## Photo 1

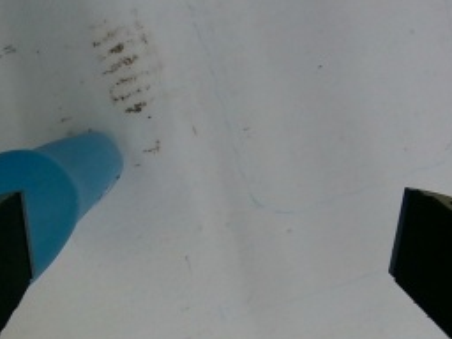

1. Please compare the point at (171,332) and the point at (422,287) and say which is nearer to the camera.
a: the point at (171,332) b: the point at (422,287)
b
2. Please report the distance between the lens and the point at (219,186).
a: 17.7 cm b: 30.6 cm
b
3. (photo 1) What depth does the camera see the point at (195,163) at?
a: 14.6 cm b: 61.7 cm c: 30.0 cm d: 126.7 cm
c
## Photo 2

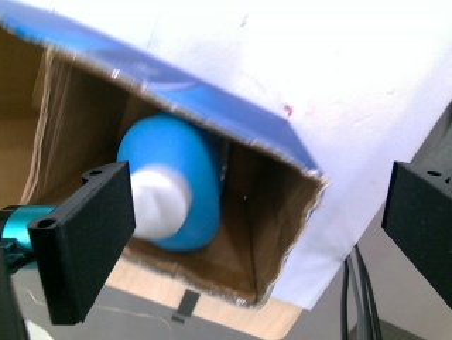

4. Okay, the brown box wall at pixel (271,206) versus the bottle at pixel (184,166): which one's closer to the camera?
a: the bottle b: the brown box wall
a
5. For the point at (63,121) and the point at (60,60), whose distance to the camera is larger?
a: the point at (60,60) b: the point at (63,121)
b
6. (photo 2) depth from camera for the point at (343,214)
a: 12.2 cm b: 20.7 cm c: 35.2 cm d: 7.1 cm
c
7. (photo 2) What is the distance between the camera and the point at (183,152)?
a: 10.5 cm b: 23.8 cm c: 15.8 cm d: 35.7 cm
c
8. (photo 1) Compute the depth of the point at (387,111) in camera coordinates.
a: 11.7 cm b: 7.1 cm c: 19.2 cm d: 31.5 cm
d
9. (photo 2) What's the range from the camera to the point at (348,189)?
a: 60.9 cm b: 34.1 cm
b
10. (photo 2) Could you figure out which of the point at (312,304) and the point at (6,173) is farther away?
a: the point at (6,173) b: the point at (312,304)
b
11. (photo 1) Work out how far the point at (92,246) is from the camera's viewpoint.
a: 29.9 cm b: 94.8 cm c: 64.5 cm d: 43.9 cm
a
